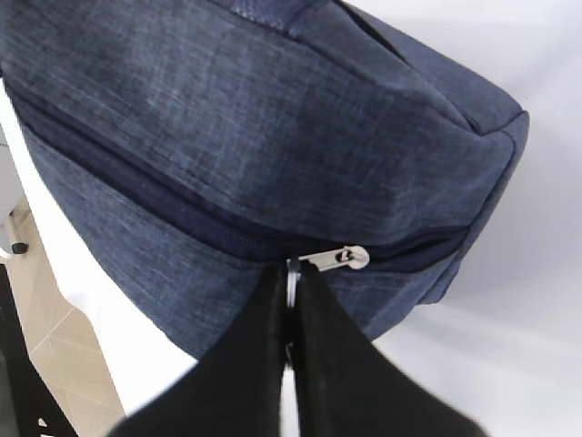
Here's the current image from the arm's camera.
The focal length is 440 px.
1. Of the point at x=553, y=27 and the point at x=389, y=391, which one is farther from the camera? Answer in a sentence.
The point at x=553, y=27 is further.
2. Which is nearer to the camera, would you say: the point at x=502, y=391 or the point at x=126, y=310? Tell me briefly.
The point at x=502, y=391, by the look of it.
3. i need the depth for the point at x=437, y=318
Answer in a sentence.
I'd say 0.282 m.
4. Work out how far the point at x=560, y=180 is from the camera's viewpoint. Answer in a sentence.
The camera is 0.260 m from the point at x=560, y=180.
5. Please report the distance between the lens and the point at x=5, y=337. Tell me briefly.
Maybe 0.486 m.
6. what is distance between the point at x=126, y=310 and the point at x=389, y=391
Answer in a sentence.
The distance is about 0.406 m.
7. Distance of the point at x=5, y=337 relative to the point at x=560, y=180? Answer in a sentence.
That's roughly 0.541 m.
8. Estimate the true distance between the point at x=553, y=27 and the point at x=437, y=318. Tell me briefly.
0.193 m
